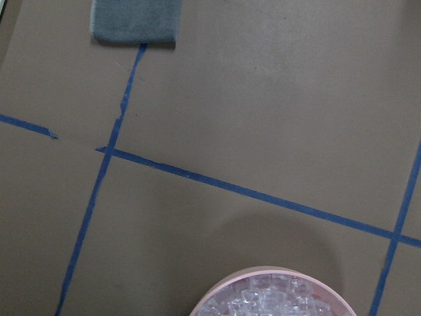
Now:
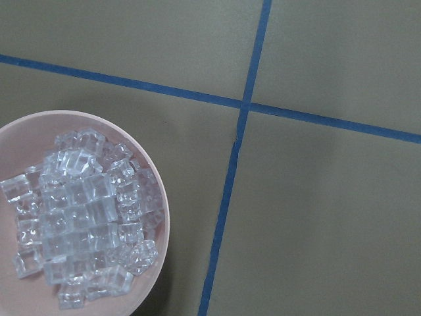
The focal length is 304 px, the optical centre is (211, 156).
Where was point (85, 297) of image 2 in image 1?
out of view
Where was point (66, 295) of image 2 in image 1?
out of view
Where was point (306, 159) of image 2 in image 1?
out of view
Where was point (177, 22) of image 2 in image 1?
[340, 154]
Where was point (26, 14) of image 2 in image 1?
[198, 129]
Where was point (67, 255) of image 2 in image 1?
out of view
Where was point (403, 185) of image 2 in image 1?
out of view
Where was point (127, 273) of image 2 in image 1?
out of view
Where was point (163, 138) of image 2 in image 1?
[321, 260]
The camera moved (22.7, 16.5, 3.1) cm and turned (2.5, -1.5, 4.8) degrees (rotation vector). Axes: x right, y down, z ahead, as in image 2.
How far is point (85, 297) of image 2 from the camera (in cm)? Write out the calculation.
Same point in image 1: out of view, so can't triangulate
Depth by eye ≈ 31.2 cm
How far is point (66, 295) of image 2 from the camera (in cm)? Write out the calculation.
Same point in image 1: out of view, so can't triangulate
Depth by eye ≈ 31.3 cm
